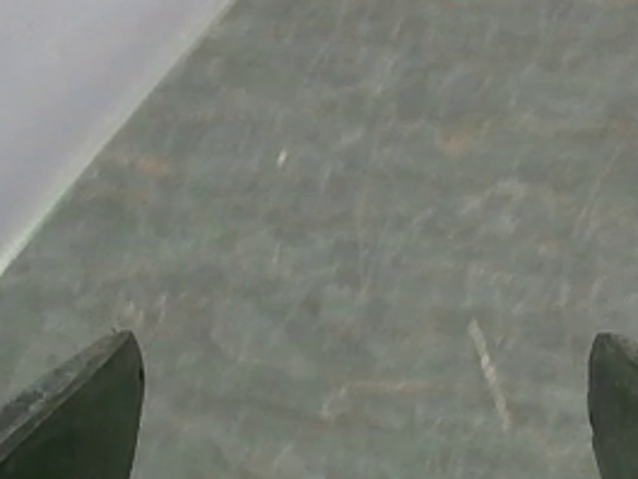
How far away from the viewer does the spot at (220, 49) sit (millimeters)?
Approximately 761 mm.
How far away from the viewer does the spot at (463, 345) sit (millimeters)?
Approximately 545 mm.
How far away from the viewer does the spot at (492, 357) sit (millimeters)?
Approximately 534 mm.
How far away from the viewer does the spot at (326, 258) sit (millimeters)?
Approximately 614 mm.
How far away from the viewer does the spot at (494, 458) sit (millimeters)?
Approximately 504 mm.
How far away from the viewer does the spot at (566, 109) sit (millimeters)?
Approximately 602 mm.
